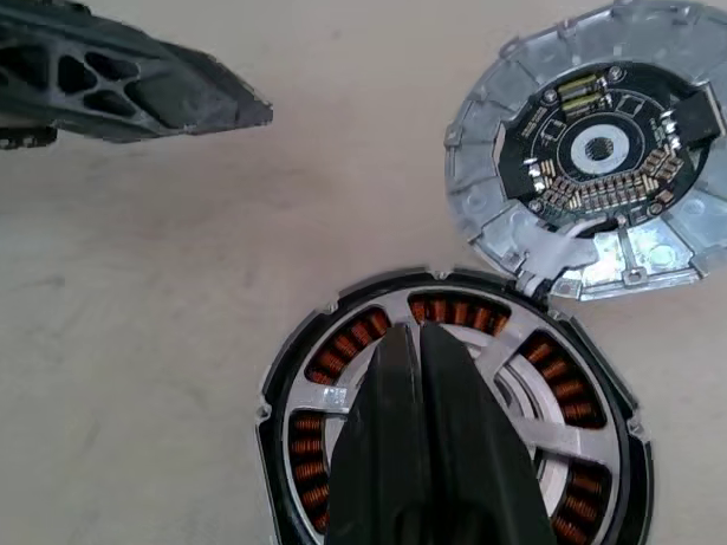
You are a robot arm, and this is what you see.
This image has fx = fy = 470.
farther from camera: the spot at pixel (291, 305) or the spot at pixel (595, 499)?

The spot at pixel (291, 305).

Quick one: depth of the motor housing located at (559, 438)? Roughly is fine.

4 inches.

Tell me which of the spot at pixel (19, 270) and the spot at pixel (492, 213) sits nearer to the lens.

The spot at pixel (492, 213).

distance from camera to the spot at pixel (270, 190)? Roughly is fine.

8 inches.

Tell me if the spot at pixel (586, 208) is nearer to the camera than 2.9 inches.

No.

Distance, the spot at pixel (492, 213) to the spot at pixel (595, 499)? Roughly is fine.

3 inches.

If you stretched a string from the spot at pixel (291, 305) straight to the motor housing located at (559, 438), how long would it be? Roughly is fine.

4 inches.

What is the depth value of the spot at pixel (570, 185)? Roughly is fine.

5 inches.

